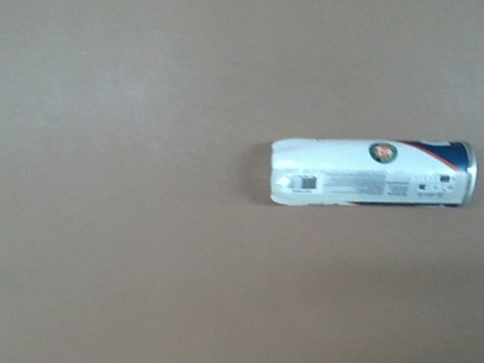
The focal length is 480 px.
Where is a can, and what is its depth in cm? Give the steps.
Location: (315, 171)
Edge pixels: (272, 172), (475, 172)
Apparent size = 475 − 272 = 203 px
Physical size ≈ 21.4 cm
Distance = focal length × physical size ÷ apparent size = 480 × 21.4 ÷ 203 = 50.6 cm
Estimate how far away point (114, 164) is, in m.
0.59
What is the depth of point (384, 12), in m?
0.54
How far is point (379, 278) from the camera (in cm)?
60.4
